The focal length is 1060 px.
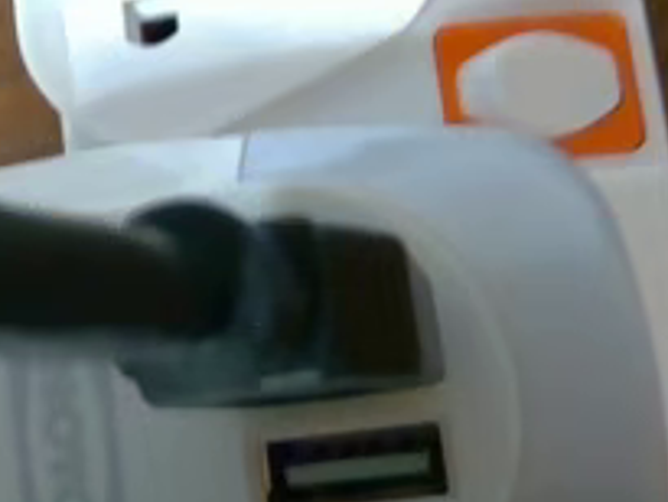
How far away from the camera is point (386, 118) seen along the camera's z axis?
11.5 cm

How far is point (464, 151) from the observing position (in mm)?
87

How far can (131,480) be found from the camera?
7.8 cm

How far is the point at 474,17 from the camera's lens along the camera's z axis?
117 mm

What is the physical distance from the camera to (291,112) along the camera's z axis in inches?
4.52

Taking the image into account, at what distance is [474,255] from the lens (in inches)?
3.19

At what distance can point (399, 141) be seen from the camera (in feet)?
0.29

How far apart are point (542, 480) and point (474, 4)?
57mm

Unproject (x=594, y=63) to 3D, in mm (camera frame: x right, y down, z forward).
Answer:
(27, -20, 118)

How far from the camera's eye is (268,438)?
0.08 metres

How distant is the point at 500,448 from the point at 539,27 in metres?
0.06

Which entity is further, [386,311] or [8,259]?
[386,311]

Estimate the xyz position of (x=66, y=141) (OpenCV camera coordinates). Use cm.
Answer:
(-3.0, -1.2, 11.4)

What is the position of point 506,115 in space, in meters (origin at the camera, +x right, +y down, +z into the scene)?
(0.017, -0.014, 0.116)

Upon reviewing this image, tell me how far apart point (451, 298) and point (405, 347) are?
2.2 cm

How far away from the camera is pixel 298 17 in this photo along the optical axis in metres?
0.12

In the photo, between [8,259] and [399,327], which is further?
[399,327]

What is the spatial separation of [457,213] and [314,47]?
3.9 cm
